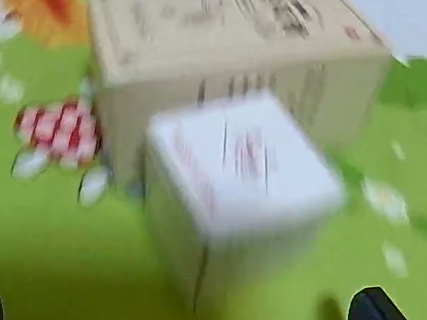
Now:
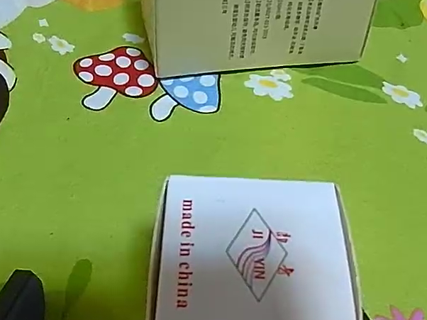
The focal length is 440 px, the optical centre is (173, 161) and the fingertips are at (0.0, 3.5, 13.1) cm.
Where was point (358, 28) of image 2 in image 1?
[347, 115]
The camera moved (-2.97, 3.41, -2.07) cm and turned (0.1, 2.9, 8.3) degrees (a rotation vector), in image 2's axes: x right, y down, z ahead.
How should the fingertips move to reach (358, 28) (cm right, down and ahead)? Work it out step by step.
Same point in image 1: (347, 115)
Lens distortion: too large to triangulate
Depth ≈ 17.4 cm
Right of the camera ≈ 8.1 cm
Down from the camera ≈ -5.8 cm
From the fingertips = (right, down, depth) − fingertips = (8.1, -5.8, 17.4) − (0.0, 3.5, 13.1) = (8.1, -9.3, 4.3) cm
Would closing now pinch that exact spot? no
